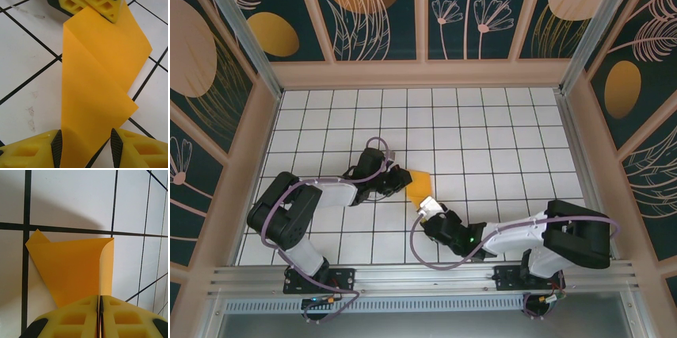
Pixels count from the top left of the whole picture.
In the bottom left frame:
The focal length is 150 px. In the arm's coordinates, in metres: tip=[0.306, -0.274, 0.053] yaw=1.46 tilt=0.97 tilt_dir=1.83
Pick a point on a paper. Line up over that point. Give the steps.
Paper: pixel (72, 269)
Going straight down, the gripper lands at: (75, 292)
Offset right in the picture ~ -0.001 m
Offset up in the picture ~ 0.017 m
Picture right, in the arm's axes = (cos(yaw), sin(yaw)) = (cos(1.46), sin(1.46)) = (0.111, 0.994)
Picture up, in the arm's axes = (-sin(yaw), cos(yaw)) = (-0.994, 0.111)
Move = offset right * picture right + offset up * picture up = -0.001 * (0.111, 0.994) + 0.017 * (-0.994, 0.111) = (-0.017, 0.001) m
Target = tip + move = (0.306, -0.274) + (-0.017, 0.001) = (0.289, -0.273) m
Length of the move = sqrt((-0.017)**2 + 0.001**2) = 0.017 m
Already lined up (within 0.02 m)? 0.017 < 0.02, so yes
